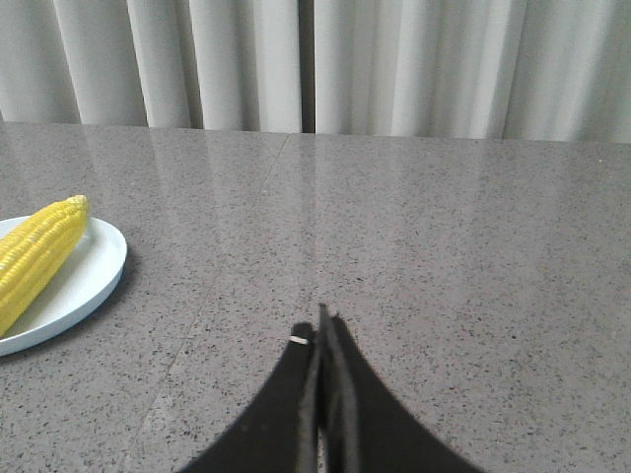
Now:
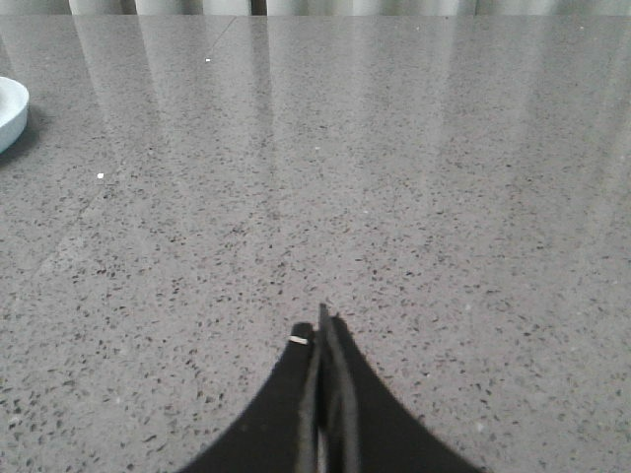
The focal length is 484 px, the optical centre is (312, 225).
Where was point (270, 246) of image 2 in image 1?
hidden
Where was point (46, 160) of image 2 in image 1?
[139, 307]
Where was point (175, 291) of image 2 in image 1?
hidden
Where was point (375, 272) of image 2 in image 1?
hidden
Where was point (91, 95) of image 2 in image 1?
[170, 231]
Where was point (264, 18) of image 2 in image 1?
[313, 137]
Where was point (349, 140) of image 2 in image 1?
[381, 297]
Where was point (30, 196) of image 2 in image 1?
[129, 348]
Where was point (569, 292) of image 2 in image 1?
out of view
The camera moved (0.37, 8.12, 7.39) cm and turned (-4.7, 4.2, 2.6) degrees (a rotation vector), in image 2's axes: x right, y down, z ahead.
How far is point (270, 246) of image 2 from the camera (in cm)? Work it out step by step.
Same point in image 1: hidden, so can't triangulate
Estimated depth ≈ 23.0 cm
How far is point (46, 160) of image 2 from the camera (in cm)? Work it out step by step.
Same point in image 1: (139, 307)
Lens distortion: small
Without the rotation = (139, 307) rotated by (4.7, -4.2, -2.6) degrees = (103, 277)
Parallax in y = 277 - 160 = 117 px
Pixels from centre = 277 - 225 = 52 px
Depth = (focal length * move down - pixels from centre * move ahead) / parallax = (484 * 8.12 - 52 * 7.39) / 117 = (3930.08 - 384.28) / 117 = 3545.8 / 117 = 30.3 cm
